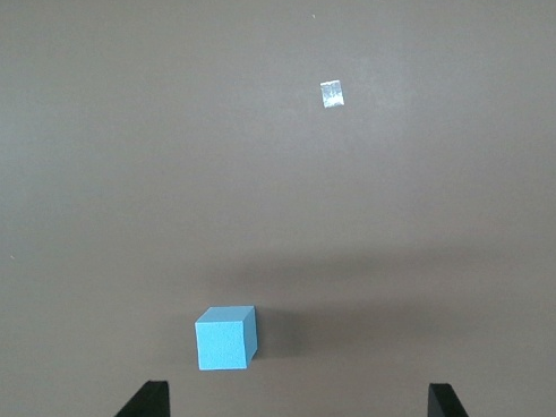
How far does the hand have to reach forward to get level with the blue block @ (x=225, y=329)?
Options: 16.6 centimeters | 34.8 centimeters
34.8 centimeters
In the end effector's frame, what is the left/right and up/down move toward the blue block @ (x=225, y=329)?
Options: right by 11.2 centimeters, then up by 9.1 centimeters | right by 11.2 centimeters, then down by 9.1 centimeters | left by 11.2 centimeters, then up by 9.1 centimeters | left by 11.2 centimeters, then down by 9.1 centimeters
left by 11.2 centimeters, then down by 9.1 centimeters
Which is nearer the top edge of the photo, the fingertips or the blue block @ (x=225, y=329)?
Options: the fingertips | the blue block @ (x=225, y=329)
the blue block @ (x=225, y=329)
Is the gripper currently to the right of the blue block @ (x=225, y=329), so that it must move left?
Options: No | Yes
Yes
